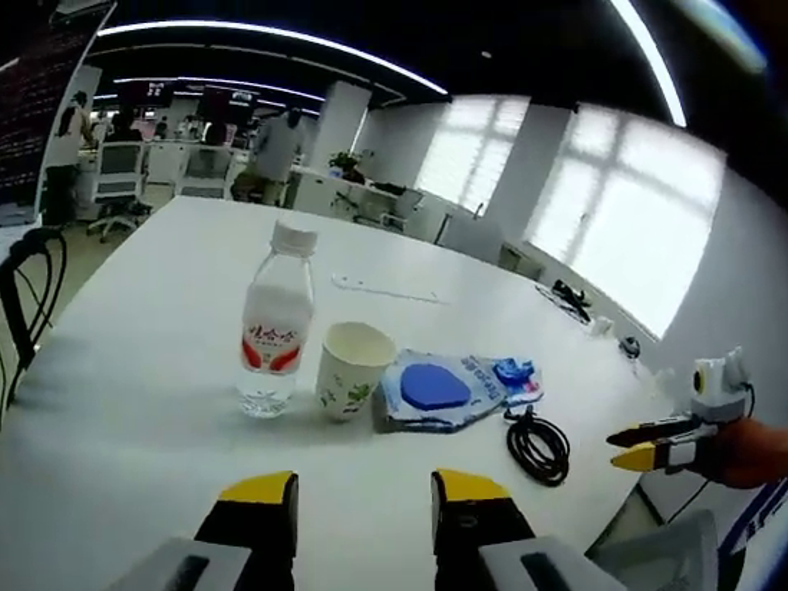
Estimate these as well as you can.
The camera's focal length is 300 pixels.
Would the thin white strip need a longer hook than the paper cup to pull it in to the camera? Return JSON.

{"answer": "yes"}

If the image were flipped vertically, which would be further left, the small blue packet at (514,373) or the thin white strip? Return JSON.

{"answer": "the thin white strip"}

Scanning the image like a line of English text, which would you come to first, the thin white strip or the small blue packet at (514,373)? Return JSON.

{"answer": "the thin white strip"}

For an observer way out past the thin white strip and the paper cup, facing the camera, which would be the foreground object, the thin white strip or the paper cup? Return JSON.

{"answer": "the thin white strip"}

